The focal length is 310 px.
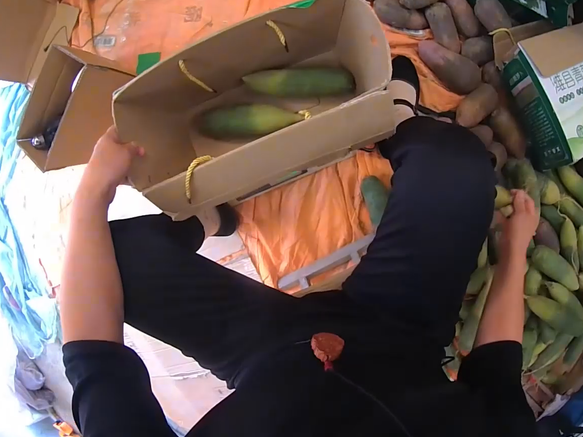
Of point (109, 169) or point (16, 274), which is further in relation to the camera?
point (16, 274)

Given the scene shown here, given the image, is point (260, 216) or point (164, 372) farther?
point (164, 372)

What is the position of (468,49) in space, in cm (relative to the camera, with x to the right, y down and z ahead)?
(43.6, -39.5, 57.7)

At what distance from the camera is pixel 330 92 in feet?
1.78

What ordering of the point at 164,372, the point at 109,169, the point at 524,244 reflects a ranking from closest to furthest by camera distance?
the point at 109,169, the point at 524,244, the point at 164,372

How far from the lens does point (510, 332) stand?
14.12 inches

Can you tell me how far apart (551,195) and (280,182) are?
69.9 centimetres

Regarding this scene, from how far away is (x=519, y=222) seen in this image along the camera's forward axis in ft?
1.40

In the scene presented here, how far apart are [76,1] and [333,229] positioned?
1.09 m

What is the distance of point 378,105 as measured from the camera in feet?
1.15

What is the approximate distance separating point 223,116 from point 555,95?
0.68 meters

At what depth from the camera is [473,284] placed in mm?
658

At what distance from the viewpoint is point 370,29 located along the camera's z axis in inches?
13.43

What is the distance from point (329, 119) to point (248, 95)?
0.27 metres

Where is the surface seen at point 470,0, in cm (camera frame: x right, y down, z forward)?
(44.2, -50.9, 51.1)

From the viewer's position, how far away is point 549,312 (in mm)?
538

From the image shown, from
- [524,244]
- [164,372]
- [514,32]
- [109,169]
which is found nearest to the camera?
[109,169]

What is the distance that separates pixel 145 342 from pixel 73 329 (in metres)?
0.74

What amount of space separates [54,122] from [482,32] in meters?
1.08

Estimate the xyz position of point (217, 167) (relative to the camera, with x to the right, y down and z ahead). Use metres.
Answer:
(-0.092, -0.063, 0.375)

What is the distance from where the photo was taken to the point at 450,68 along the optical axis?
557 millimetres

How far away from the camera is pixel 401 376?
396 mm
